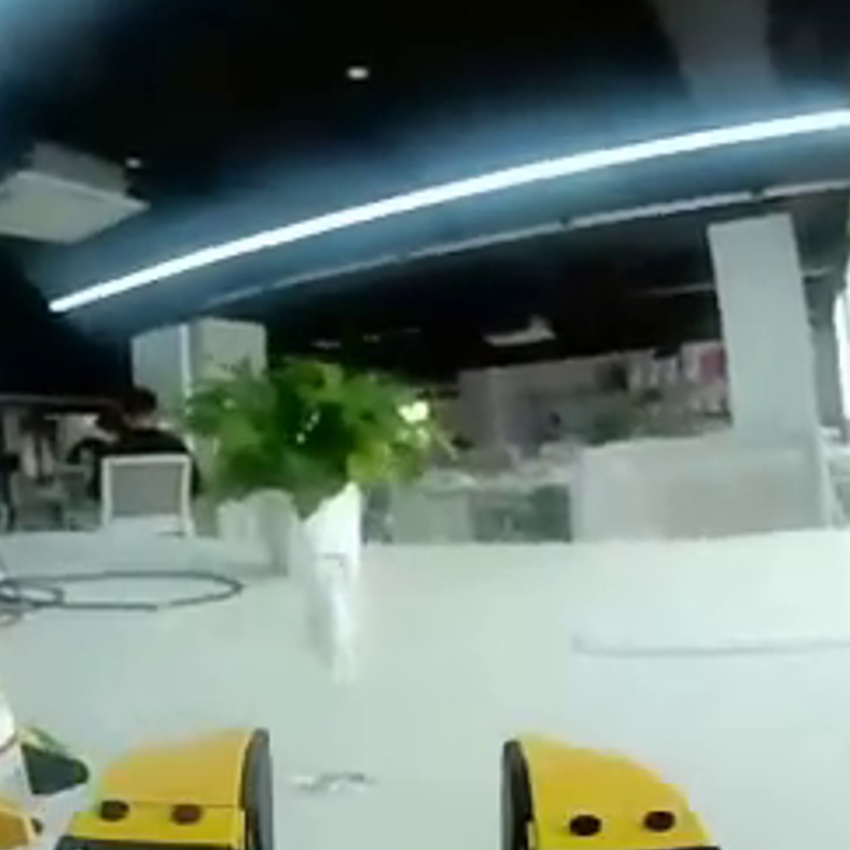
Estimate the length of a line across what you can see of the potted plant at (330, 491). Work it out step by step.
Real size ≈ 27.9 cm
Endpoints: (266, 534), (432, 424)
Size in the image = √((432 - 266)² + (534 - 424)²) = 199 px
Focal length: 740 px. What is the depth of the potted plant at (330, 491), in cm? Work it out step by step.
Depth = focal length × real size / size in the image = 740 × 27.9 / 199 = 103.7 cm
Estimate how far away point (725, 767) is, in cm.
30.7
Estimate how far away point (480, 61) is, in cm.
305.8
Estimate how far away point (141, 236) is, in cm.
424.9
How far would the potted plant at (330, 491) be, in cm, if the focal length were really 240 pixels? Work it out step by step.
Depth = focal length × real size / size in the image = 240 × 27.9 / 199 = 33.6 cm
